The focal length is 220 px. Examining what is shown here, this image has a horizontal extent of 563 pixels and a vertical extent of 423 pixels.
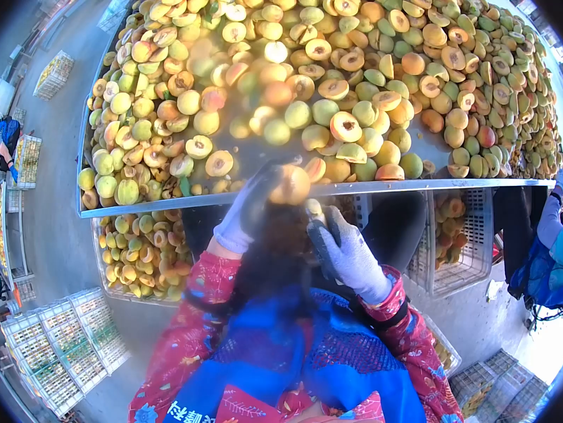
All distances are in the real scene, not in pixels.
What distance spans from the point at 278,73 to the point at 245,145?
18.5 centimetres

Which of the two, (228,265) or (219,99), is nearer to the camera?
(228,265)

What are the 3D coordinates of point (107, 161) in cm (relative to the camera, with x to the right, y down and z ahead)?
(-43.1, -12.5, 39.6)

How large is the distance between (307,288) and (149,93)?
2.101ft

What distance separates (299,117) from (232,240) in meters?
0.268

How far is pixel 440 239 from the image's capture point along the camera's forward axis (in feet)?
2.331

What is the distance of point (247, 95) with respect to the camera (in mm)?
435

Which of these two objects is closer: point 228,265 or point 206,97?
point 228,265

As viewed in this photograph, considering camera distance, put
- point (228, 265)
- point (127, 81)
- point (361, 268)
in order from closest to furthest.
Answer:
point (361, 268) < point (228, 265) < point (127, 81)

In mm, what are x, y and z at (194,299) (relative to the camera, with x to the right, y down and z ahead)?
(-144, 146, 316)

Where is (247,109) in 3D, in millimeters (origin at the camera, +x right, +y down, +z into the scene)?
(-76, -227, 442)

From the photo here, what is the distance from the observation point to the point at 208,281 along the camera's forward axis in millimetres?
313

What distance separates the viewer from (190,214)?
0.513m

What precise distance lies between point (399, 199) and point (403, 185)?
11.2cm

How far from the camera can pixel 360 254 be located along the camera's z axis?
0.881 ft

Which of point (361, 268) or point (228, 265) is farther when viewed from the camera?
point (228, 265)

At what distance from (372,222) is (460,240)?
26.81 inches

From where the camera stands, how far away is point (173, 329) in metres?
0.289

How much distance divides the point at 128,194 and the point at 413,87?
734 millimetres

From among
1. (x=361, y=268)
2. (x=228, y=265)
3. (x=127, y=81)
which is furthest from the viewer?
(x=127, y=81)

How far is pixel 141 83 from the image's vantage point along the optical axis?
39.2 cm

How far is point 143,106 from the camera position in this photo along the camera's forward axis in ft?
1.417

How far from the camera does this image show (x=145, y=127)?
420 mm
